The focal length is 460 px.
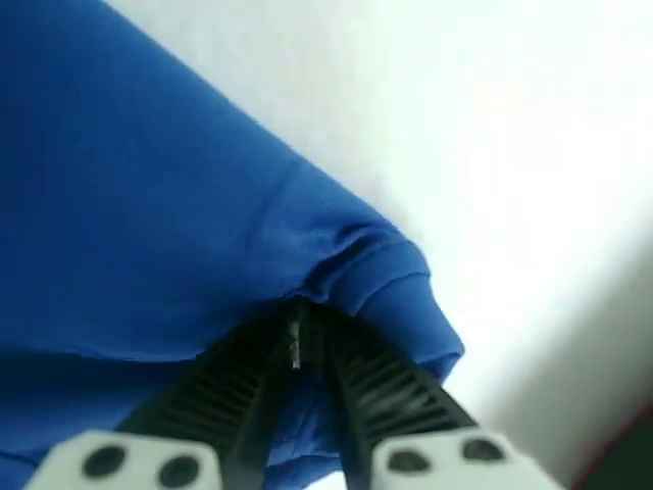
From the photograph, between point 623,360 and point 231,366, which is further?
point 623,360

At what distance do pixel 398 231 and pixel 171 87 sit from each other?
0.059 metres

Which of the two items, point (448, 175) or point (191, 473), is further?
point (448, 175)

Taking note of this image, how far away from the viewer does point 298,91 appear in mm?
101

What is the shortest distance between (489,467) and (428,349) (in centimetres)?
3.8

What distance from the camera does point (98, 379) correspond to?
0.120m

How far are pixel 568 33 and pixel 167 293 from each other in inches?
4.25

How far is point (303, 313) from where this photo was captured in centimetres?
11.6

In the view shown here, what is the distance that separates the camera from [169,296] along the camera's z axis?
11.4cm

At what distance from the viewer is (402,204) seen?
109 mm

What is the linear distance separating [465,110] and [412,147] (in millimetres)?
14

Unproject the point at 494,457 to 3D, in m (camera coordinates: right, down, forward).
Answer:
(0.026, 0.034, 0.075)

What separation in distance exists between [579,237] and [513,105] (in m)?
0.037

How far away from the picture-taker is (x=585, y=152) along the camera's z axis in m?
0.106

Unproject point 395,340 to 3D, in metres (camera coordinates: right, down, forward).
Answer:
(0.014, 0.023, 0.109)

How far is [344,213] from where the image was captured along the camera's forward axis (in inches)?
4.23

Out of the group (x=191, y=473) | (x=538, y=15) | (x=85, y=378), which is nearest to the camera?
(x=191, y=473)

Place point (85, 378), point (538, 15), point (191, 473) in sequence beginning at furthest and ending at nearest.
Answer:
point (85, 378) → point (538, 15) → point (191, 473)

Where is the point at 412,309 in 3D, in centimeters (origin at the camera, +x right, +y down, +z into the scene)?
(1.8, 1.5, 11.0)

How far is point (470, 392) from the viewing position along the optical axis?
12.7 cm

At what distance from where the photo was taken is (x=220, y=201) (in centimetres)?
10.5

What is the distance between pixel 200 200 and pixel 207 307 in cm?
2.8
